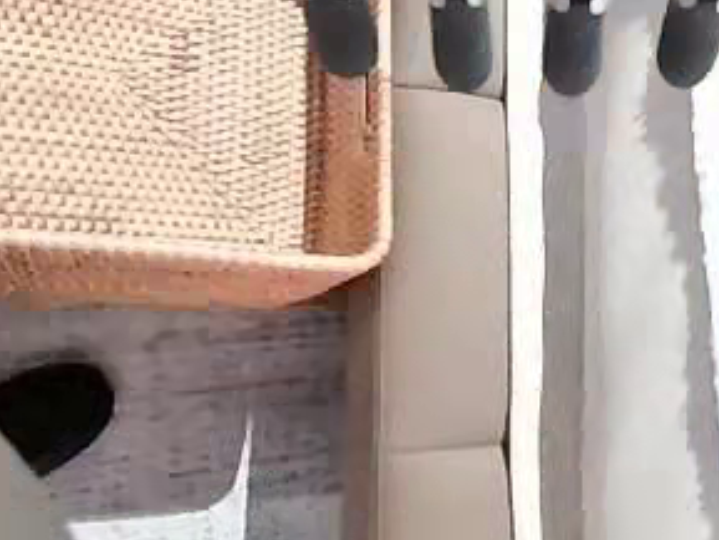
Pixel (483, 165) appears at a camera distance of 45.9 centimeters.
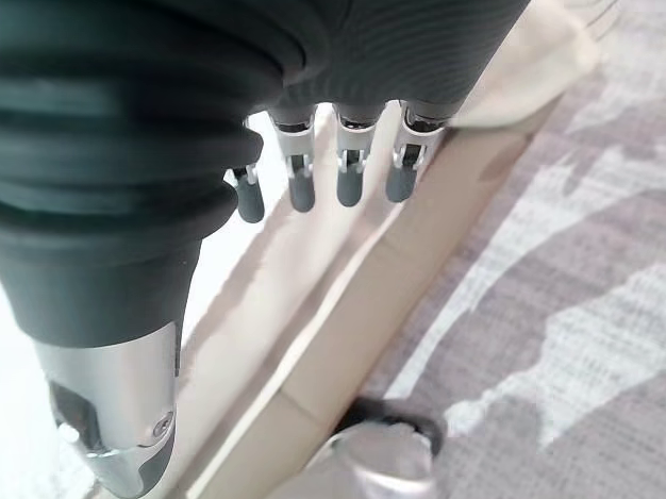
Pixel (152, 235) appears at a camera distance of 5.1 centimeters.
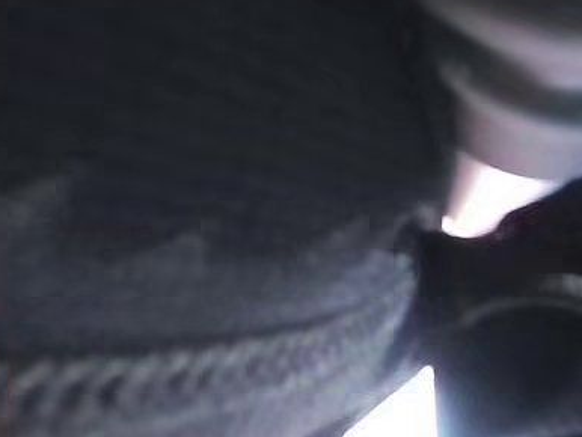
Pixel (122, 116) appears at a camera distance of 5.3 centimeters.
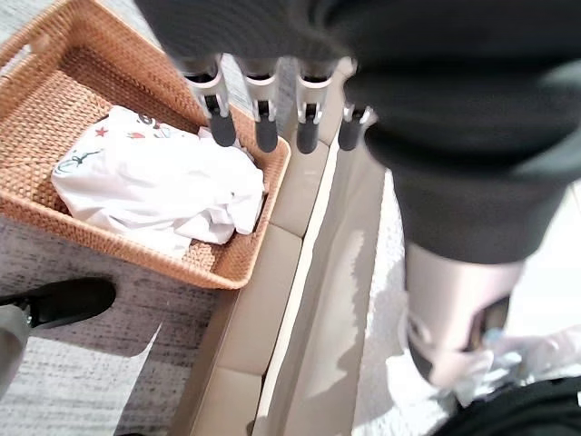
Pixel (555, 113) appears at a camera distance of 4.2 centimeters.
